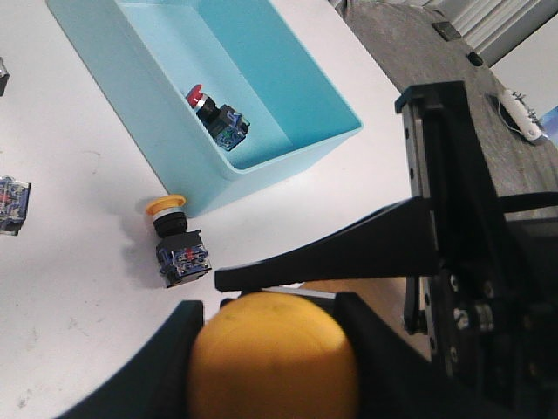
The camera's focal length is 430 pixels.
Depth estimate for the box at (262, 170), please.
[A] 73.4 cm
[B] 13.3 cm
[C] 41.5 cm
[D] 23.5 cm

C

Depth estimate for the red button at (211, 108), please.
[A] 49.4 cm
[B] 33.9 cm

A

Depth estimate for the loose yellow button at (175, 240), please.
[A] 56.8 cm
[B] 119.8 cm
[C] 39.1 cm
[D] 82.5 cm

C

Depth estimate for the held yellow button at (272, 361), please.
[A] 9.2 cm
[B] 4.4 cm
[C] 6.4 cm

A

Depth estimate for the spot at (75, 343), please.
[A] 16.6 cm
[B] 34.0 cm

B

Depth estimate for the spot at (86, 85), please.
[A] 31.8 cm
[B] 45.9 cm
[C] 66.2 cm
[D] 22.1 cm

B

